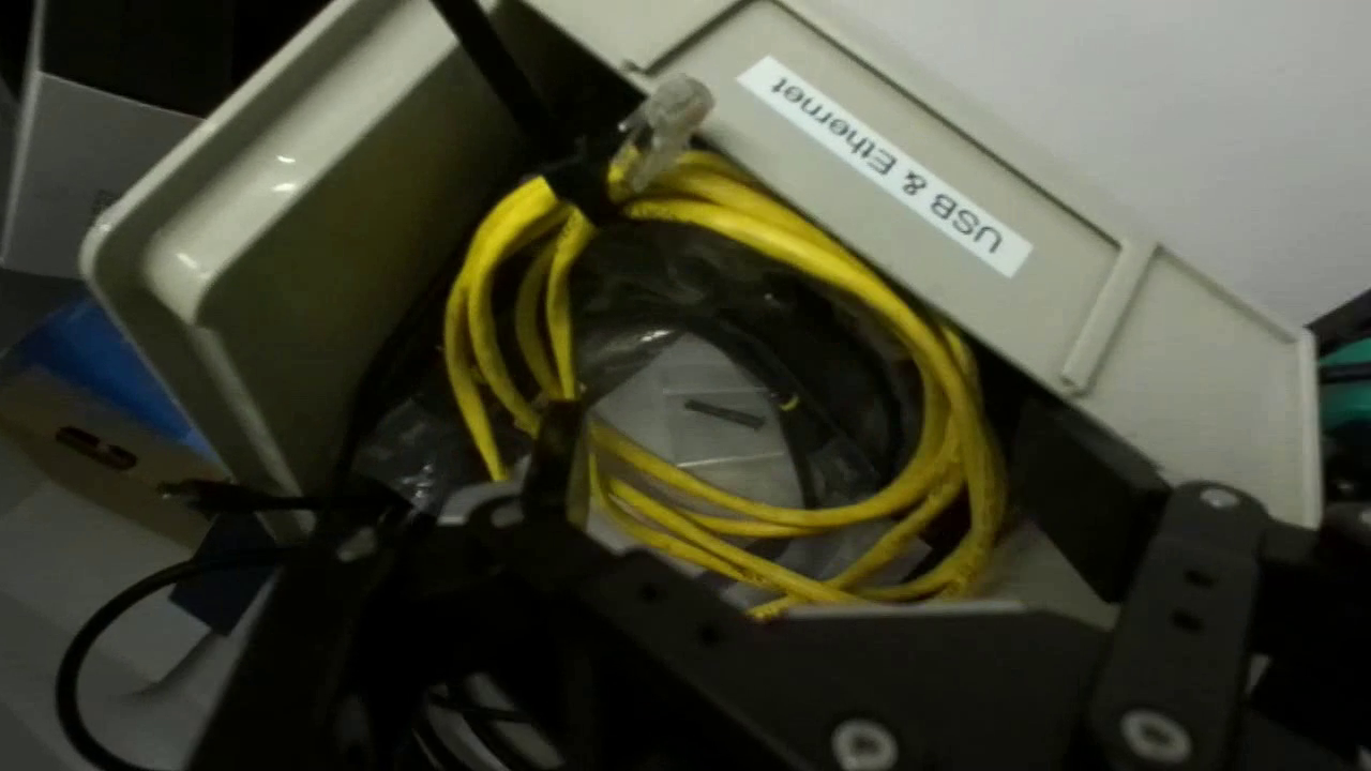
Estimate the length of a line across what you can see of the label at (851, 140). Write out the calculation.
Physical span ≈ 7.0 cm
Endpoints: (750, 66), (1022, 264)
Span in the image = √((1022 - 750)² + (264 - 66)²) = 336 px
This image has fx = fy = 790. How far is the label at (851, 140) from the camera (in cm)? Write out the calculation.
Depth = focal length · physical span / span in the image = 790 · 7.0 / 336 = 16.5 cm
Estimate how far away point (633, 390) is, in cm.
26.4
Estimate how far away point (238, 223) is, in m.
0.144
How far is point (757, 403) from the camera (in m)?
0.263
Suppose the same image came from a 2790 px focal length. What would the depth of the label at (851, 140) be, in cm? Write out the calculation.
Depth = focal length · physical span / span in the image = 2790 · 7.0 / 336 = 58.1 cm
